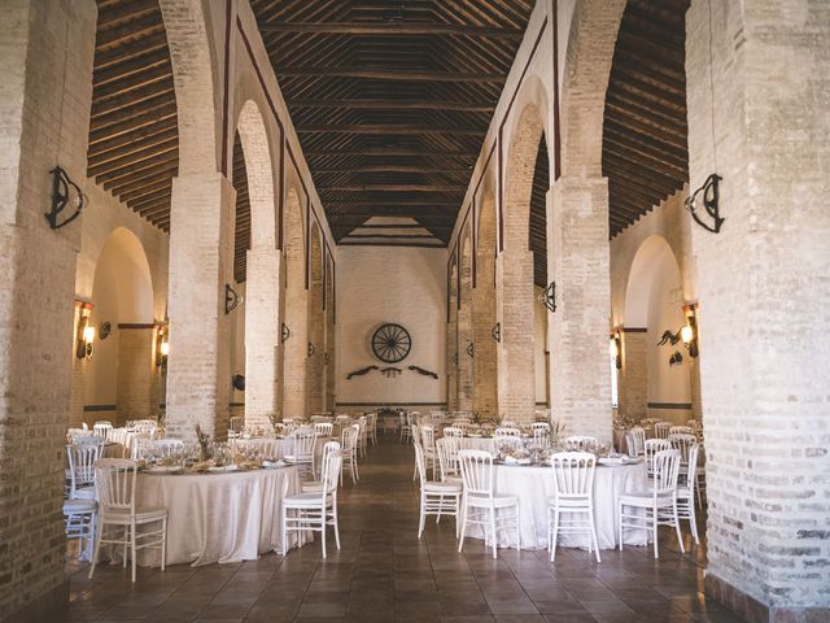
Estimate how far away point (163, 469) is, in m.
5.977
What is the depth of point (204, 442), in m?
6.297
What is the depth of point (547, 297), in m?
8.656
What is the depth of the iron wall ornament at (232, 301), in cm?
838.3
